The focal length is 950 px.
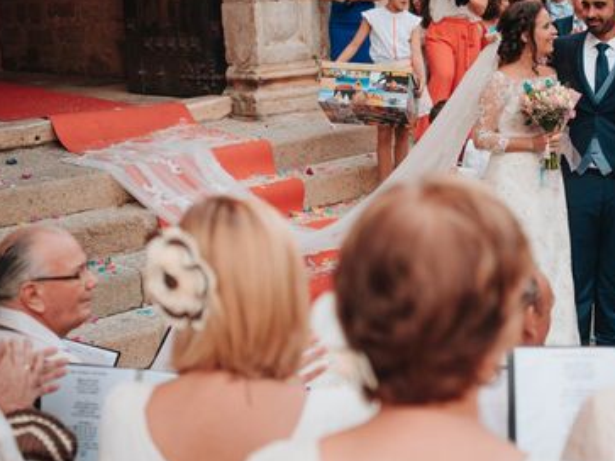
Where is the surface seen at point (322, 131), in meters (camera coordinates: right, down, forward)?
(0.11, -0.72, 6.86)

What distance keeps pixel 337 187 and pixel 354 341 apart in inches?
205

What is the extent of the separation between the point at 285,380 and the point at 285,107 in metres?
5.58

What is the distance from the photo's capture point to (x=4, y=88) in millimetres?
9431

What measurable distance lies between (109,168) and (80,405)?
142 inches

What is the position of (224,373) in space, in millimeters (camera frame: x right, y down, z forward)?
(-158, 274, 1842)

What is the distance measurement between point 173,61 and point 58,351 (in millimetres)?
5508

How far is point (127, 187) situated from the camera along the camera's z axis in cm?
583

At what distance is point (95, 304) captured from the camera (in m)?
4.98

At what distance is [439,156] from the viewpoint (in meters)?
5.63

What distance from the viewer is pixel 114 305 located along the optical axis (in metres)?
5.08

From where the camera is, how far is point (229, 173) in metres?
6.24

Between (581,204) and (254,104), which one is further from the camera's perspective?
(254,104)

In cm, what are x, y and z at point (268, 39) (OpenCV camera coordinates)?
(-30, -145, 724)

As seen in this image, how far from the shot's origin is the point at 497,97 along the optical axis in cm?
476

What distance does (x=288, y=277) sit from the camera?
1791 mm

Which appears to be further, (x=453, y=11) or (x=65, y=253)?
(x=453, y=11)

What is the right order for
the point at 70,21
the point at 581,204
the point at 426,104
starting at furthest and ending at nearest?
the point at 70,21, the point at 426,104, the point at 581,204

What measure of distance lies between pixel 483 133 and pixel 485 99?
0.17 meters

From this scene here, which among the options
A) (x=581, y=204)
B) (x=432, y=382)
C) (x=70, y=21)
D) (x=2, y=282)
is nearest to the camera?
(x=432, y=382)

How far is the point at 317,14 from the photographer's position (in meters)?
7.43

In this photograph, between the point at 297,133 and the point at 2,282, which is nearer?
the point at 2,282

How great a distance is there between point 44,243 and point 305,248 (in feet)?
7.82
